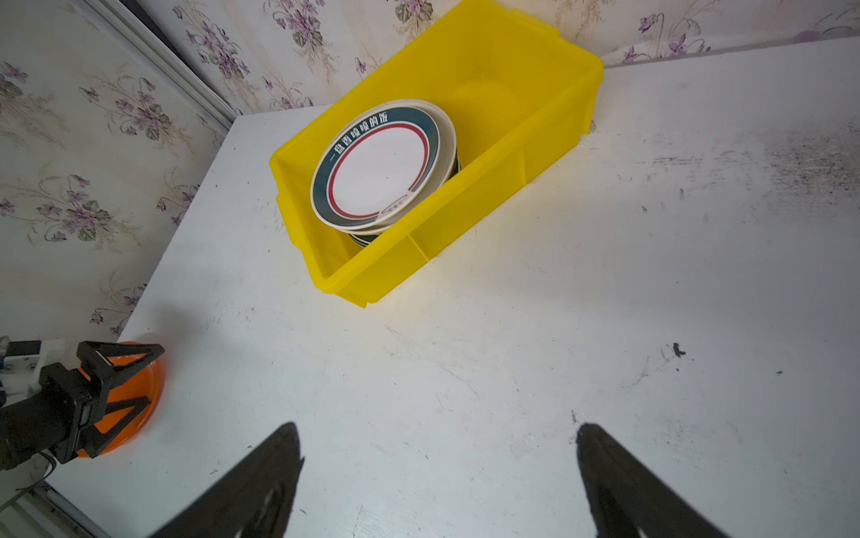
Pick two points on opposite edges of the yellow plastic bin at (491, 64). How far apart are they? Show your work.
Actual size ≈ 36.1 cm
Opposite edges: (299, 248), (562, 38)
Apparent size = √((562 − 299)² + (248 − 38)²) = 337 px
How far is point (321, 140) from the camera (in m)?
0.433
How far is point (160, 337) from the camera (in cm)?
50.7
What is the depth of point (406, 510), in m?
0.296
